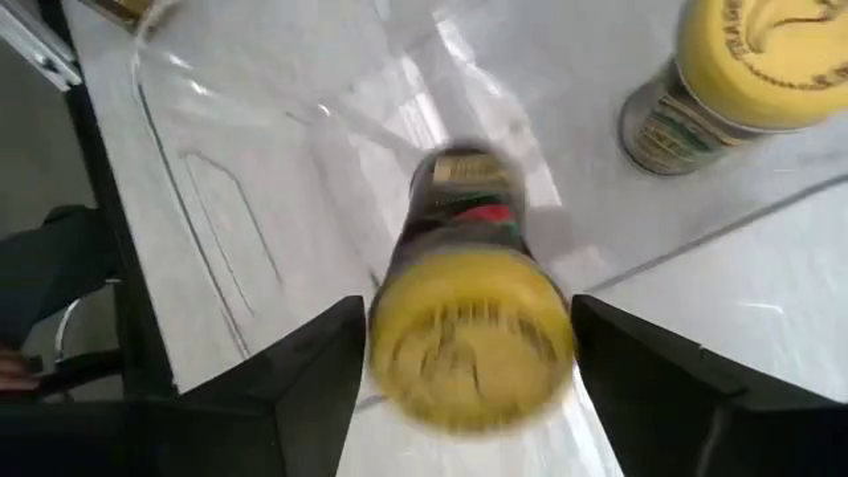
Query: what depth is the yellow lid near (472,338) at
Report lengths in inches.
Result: Its depth is about 3.4in.
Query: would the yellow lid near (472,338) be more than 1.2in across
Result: yes
